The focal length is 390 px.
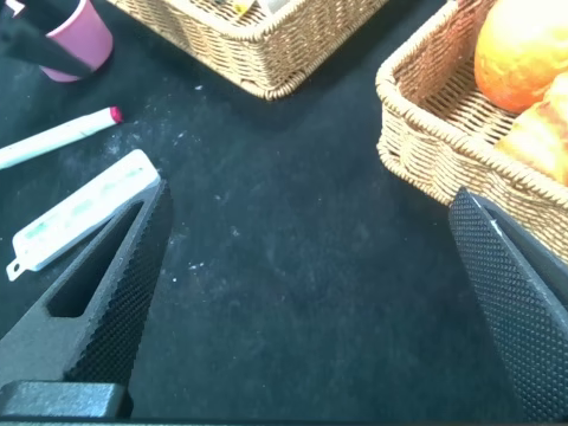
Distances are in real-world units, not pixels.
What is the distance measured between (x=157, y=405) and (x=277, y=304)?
0.096 metres

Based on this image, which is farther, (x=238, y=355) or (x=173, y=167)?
(x=173, y=167)

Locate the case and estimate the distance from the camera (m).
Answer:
[84,213], 0.305 m

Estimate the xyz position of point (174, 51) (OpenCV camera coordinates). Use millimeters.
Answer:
(-112, -165, 392)

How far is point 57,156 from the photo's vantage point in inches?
14.22

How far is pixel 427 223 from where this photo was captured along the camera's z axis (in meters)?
0.250

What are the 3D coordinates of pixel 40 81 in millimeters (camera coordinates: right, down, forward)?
(-270, -146, 423)

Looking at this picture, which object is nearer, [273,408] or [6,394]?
[6,394]

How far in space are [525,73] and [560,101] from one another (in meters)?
0.032

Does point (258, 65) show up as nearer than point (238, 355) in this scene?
No

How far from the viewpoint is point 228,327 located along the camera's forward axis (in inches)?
9.76

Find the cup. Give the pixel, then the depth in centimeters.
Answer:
[78, 43], 37.7 centimeters

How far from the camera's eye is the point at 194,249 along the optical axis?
28.0 cm

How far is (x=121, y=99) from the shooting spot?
0.377m

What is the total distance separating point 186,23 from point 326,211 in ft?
0.675

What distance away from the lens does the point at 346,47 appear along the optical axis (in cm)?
33.9

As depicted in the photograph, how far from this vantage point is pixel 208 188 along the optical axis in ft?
0.993

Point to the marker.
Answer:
(42,141)

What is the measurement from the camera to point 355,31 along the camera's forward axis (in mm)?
345

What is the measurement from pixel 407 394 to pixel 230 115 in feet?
0.821
